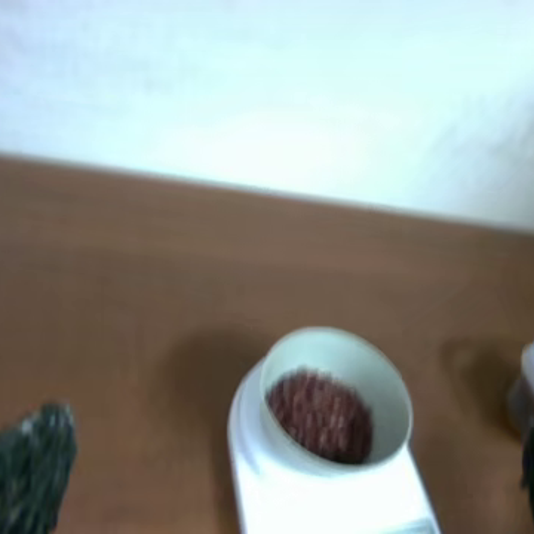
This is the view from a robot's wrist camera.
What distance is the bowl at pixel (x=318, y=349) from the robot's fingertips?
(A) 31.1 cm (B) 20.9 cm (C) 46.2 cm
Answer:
A
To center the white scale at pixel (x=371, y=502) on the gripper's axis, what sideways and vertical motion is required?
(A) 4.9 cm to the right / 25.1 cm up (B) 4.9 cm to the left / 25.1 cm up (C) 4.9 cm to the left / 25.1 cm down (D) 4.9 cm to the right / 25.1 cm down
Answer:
D
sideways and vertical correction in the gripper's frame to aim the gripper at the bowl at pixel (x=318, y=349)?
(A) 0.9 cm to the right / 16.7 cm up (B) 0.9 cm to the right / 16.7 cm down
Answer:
B
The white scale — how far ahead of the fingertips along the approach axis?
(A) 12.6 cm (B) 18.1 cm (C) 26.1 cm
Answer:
B
